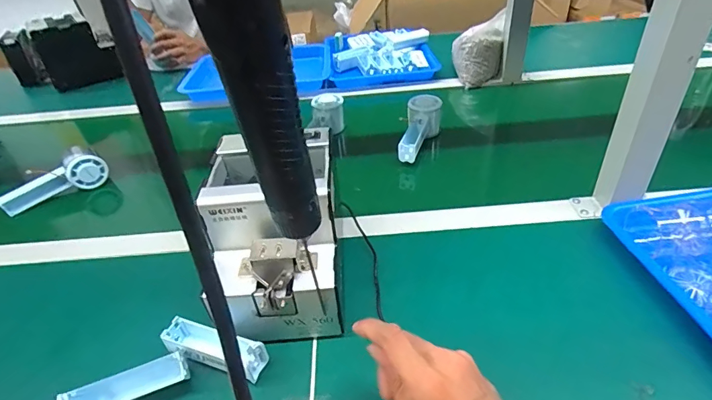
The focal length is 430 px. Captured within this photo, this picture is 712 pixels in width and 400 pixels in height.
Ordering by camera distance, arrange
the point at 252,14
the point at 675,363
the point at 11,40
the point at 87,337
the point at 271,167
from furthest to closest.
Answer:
the point at 11,40 → the point at 87,337 → the point at 675,363 → the point at 271,167 → the point at 252,14

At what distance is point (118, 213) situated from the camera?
74.6cm

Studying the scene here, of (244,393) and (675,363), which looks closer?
(244,393)

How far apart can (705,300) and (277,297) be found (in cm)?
43.2

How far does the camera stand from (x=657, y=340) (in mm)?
396

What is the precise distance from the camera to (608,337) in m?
0.41

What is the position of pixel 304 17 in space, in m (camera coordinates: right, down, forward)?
(-0.260, -0.923, 2.152)

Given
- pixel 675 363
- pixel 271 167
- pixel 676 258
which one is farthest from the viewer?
pixel 676 258

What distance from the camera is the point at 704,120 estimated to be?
3.898ft

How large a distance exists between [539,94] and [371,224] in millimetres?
572

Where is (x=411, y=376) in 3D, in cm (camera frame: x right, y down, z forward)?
(3.8, 12.0, 28.8)

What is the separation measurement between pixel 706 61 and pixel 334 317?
104.7 cm

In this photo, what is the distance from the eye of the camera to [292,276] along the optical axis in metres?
0.39

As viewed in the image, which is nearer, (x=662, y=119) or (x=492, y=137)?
(x=662, y=119)

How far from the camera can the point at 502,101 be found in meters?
0.92

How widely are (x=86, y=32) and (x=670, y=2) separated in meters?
1.11

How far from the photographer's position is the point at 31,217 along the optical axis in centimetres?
67.5

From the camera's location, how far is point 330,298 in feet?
1.28

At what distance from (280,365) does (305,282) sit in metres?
0.09

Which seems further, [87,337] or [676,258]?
[87,337]

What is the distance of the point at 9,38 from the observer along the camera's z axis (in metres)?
1.01

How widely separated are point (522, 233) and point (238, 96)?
422 millimetres

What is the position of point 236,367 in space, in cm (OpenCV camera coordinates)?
(-5.0, 7.0, 17.8)
